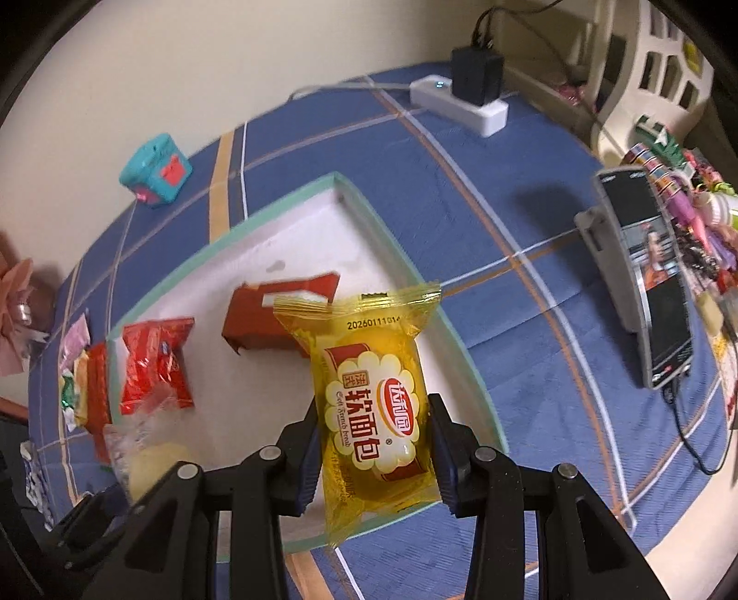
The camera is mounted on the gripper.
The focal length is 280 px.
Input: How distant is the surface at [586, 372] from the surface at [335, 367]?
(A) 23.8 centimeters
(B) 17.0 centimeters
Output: (B)
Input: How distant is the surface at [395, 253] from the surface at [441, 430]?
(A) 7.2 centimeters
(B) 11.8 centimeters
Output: (B)
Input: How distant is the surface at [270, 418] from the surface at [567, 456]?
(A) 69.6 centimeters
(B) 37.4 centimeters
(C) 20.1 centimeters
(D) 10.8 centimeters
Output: (C)
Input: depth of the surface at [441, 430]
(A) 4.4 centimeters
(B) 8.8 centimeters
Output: (B)
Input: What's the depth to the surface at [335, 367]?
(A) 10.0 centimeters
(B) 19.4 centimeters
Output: (A)
